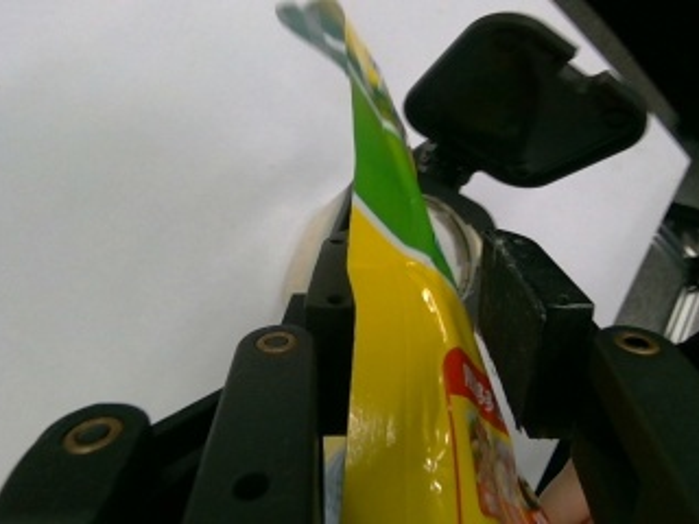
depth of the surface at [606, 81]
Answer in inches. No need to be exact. 6in from the camera.
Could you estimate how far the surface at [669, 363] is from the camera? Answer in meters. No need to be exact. Approximately 0.07m.
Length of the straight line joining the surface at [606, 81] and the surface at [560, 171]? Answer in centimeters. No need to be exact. My estimate is 5cm.
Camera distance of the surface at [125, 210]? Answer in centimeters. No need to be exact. Somewhere near 24cm.
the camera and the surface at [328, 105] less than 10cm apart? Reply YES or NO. NO.
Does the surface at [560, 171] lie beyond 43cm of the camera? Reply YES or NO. NO.
